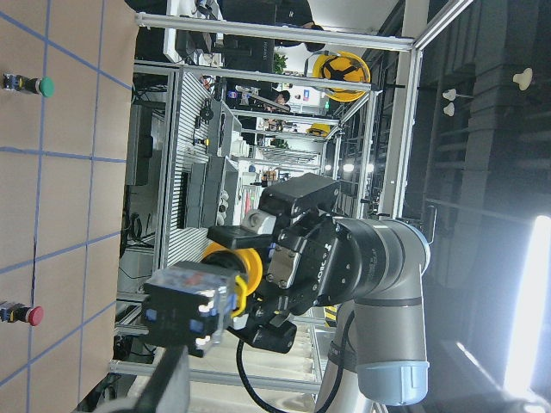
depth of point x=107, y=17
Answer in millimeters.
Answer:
1077 millimeters
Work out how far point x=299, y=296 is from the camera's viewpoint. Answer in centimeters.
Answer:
31.2 centimeters
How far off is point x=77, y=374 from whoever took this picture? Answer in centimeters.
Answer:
108.9 centimeters
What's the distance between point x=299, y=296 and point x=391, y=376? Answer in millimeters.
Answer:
183 millimeters
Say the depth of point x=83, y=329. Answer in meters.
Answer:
1.096 meters
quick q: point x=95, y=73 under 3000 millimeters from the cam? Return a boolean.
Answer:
true
